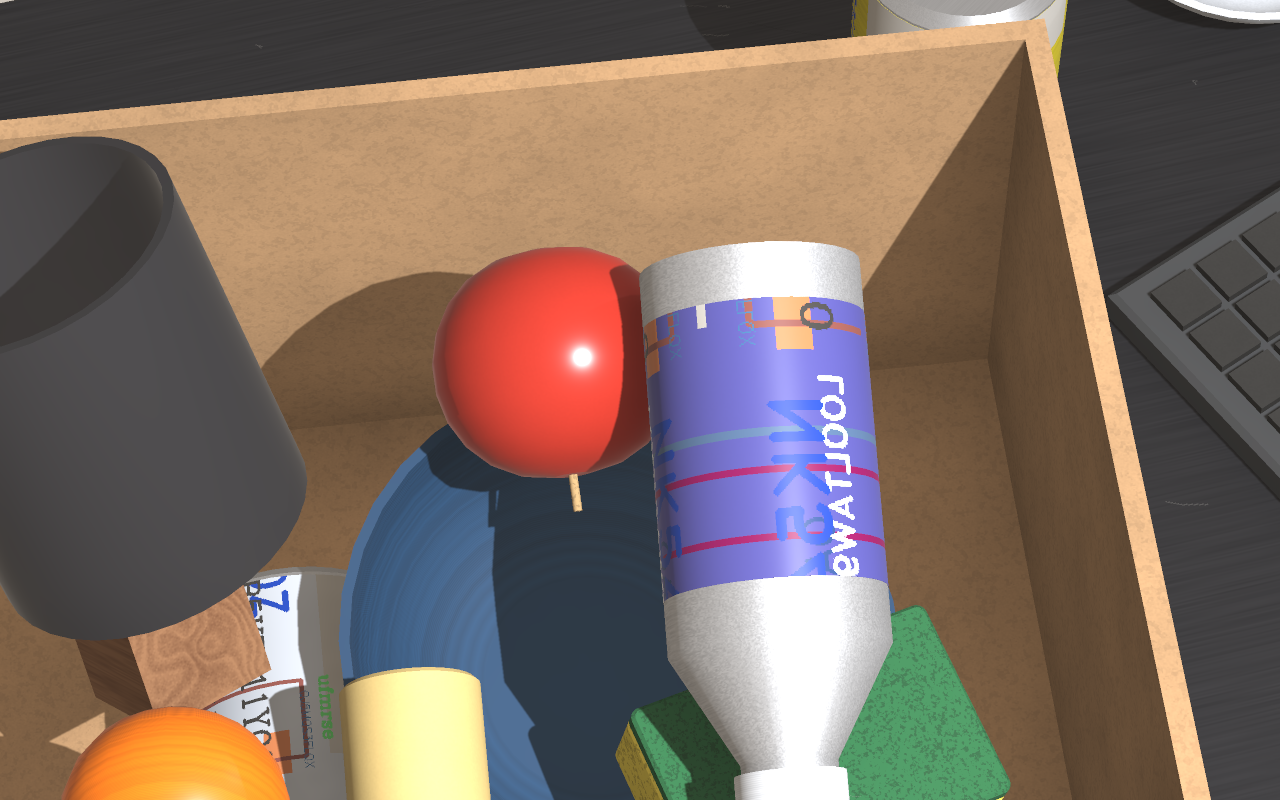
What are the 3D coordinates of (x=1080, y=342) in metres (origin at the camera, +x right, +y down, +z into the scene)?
(0.120, -0.016, 1.085)

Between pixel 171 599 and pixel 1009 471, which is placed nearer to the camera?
pixel 171 599

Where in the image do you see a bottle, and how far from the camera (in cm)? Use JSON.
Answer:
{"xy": [768, 502], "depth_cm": 103.5}

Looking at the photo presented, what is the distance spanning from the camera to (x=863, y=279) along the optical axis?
122.2cm

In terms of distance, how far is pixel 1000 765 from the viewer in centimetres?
109.2

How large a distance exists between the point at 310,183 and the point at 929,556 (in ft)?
0.758

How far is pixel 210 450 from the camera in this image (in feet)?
3.456

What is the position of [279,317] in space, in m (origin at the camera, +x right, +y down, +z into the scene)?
(-0.109, -0.025, 1.202)

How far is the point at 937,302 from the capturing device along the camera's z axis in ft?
4.059

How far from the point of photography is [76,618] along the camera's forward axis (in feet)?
3.520

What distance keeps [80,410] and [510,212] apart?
189 millimetres

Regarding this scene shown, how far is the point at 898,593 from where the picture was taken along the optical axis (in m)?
1.223

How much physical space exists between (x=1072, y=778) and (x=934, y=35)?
0.743ft

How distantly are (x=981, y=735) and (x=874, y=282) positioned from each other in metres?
0.183

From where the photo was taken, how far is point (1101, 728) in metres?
1.117

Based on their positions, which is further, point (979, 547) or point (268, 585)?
point (979, 547)

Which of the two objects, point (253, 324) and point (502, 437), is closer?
point (502, 437)

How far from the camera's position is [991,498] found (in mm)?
1241
